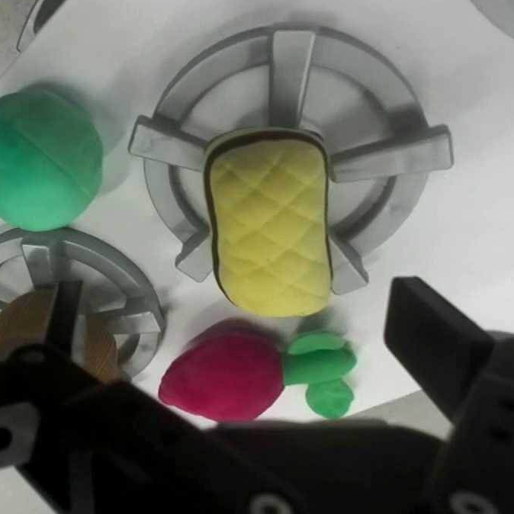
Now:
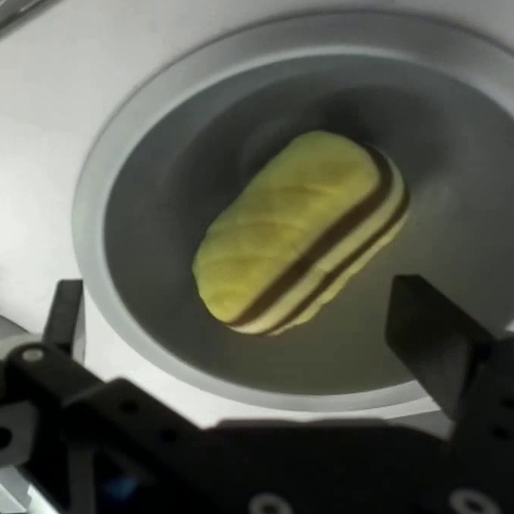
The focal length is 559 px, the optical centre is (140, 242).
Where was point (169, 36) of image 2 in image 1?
out of view
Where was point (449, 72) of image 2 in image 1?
out of view
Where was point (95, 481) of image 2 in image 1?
on the gripper
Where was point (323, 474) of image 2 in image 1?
on the gripper
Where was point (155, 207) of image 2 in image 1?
out of view
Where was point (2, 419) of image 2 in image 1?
on the gripper
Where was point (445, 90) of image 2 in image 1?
out of view
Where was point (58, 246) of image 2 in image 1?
out of view
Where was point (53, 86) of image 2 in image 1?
out of view
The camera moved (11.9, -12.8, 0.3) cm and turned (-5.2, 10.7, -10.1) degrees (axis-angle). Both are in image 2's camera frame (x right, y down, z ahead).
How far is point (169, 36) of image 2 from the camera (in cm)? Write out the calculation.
Same point in image 1: out of view, so can't triangulate
Estimated depth ≈ 16.3 cm
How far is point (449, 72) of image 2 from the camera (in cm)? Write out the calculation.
Same point in image 1: out of view, so can't triangulate
Estimated depth ≈ 15.3 cm
